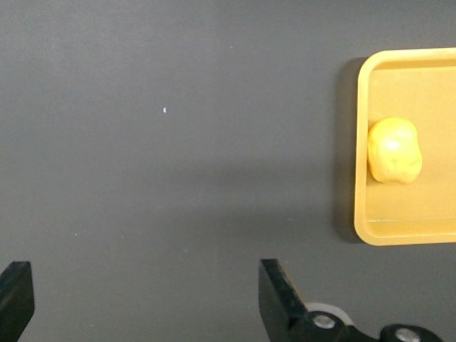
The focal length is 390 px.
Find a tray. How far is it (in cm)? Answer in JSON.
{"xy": [436, 88], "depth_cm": 52.8}
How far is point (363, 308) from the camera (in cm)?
57.7
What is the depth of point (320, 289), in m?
0.57
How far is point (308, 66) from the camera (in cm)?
52.4
